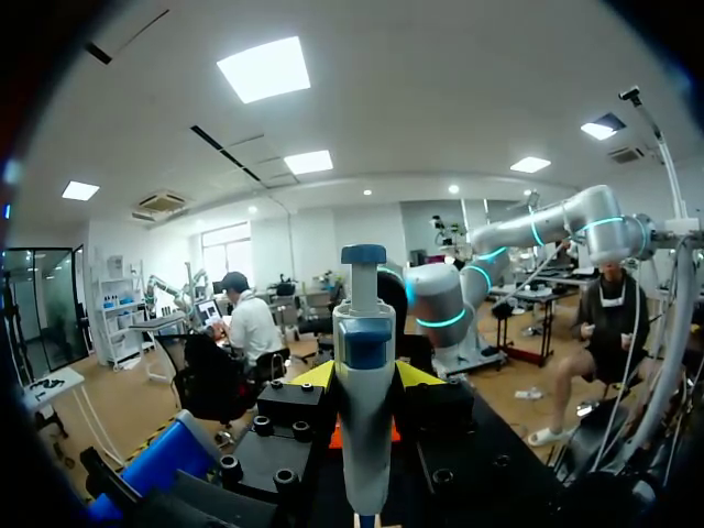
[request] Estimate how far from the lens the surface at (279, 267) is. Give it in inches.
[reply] That's 197 inches.
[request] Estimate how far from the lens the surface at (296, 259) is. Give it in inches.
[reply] That's 198 inches.
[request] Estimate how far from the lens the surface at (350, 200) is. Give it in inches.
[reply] That's 191 inches.
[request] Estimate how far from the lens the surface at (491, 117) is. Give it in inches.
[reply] That's 73 inches.
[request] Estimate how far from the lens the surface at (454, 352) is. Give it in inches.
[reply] That's 92 inches.
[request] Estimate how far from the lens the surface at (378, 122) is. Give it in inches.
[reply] That's 83 inches.
